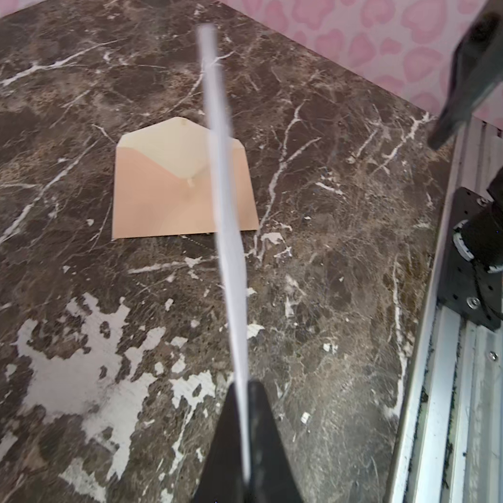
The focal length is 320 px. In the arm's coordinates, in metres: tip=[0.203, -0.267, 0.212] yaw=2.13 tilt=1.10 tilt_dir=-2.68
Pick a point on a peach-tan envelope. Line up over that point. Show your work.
Peach-tan envelope: at (163, 197)
Going straight down, the gripper lands at: (192, 442)
Gap right in the image ~ -0.049 m
Gap up in the image ~ 0.215 m
Image right, in the arm's axes = (cos(yaw), sin(yaw)) = (cos(2.13), sin(2.13)) = (-0.531, 0.848)
Image up, in the arm's axes = (-sin(yaw), cos(yaw)) = (-0.848, -0.531)
Move = gap right * image right + gap up * image up = -0.049 * (-0.531, 0.848) + 0.215 * (-0.848, -0.531) = (-0.156, -0.156) m
Target = tip + move = (0.203, -0.267) + (-0.156, -0.156) = (0.047, -0.423) m
Length of the move = sqrt((-0.156)**2 + (-0.156)**2) = 0.221 m
Already lined up (within 0.02 m)? 0.221 >= 0.02, so no
